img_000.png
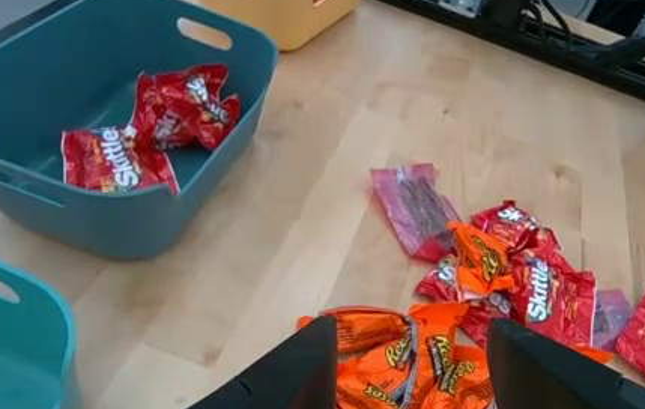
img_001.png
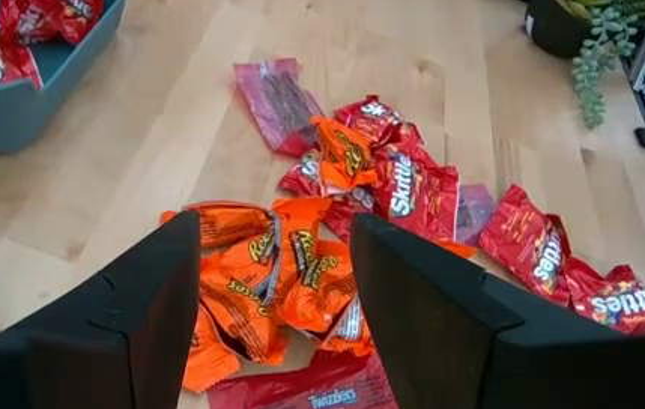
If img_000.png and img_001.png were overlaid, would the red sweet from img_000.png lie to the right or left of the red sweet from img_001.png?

right

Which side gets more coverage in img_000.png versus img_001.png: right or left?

left

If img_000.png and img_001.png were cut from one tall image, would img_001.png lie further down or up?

down

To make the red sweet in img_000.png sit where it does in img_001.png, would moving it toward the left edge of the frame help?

yes

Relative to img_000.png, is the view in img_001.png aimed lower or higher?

lower

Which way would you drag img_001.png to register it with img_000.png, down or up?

down

